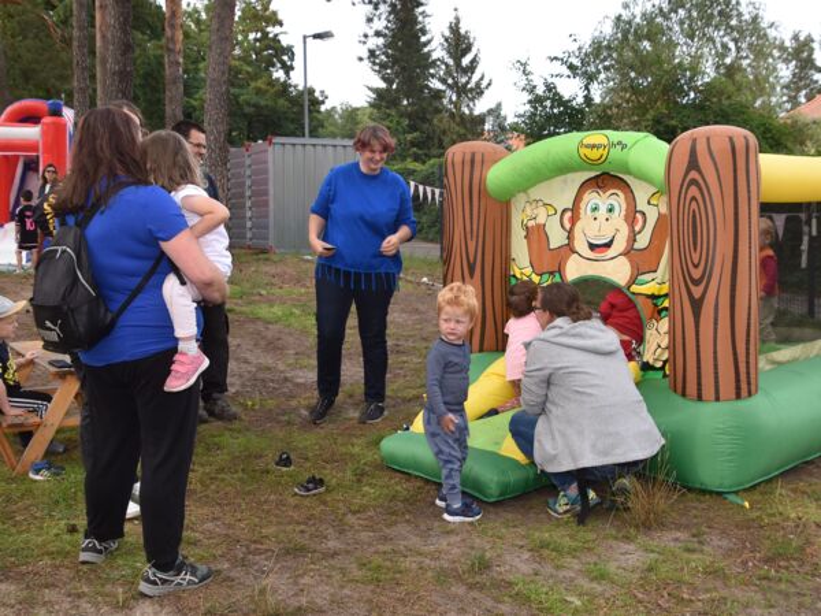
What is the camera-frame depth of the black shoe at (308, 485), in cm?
434.0
